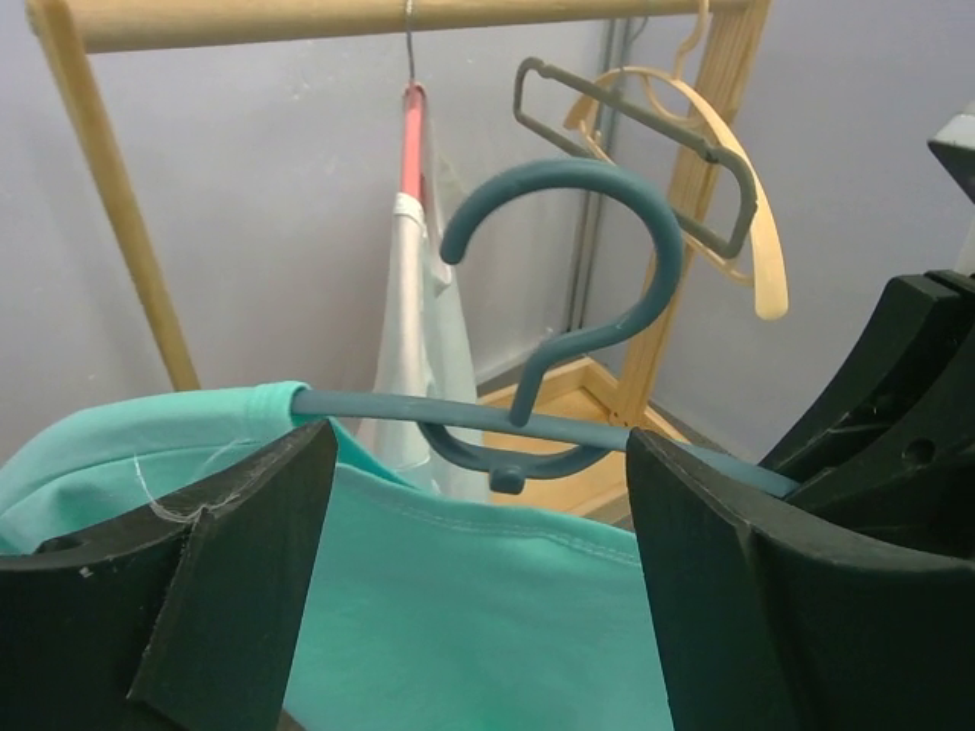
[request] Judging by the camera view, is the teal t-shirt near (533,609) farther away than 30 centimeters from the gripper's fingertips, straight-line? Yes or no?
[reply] No
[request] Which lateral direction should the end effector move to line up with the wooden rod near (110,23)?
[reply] left
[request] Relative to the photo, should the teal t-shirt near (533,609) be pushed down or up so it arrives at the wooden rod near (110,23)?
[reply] up
